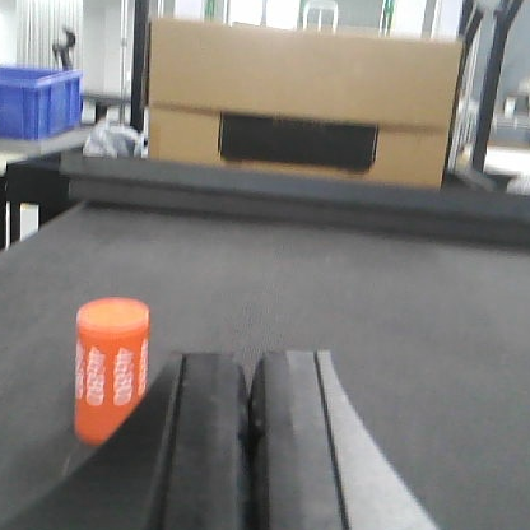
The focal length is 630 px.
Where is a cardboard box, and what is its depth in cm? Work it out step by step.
Pixel: (303, 100)
Opposite edges: (295, 170), (306, 32)
Size in the image = √((306 − 295)² + (170 − 32)²) = 138 px
True size ≈ 20.8 cm
Depth = focal length × true size / size in the image = 630 × 20.8 / 138 = 95.0 cm
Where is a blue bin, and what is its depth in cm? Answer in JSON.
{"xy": [3, 100], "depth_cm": 150.9}
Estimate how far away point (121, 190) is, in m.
0.941
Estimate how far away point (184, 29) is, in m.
0.918
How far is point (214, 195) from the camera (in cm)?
94.6
